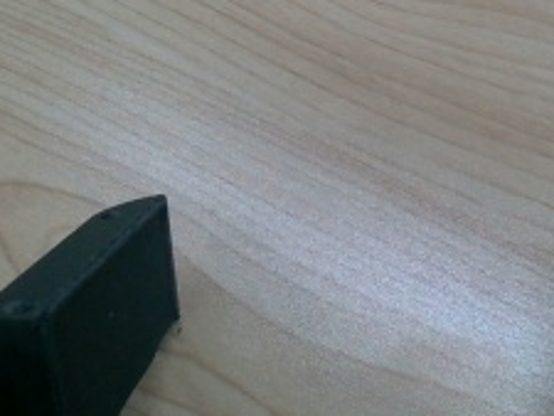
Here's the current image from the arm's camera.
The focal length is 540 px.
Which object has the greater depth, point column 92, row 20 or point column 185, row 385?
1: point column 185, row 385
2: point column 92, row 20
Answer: 2: point column 92, row 20
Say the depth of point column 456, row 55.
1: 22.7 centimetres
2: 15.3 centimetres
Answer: 2: 15.3 centimetres
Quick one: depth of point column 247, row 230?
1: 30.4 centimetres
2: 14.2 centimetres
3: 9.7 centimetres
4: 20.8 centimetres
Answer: 2: 14.2 centimetres
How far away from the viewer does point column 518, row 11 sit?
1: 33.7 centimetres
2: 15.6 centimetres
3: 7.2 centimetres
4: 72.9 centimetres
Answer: 2: 15.6 centimetres
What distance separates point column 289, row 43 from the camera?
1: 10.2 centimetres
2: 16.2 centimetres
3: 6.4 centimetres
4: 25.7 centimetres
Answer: 2: 16.2 centimetres
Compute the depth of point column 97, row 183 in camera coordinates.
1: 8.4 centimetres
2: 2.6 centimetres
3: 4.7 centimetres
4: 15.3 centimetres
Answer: 4: 15.3 centimetres
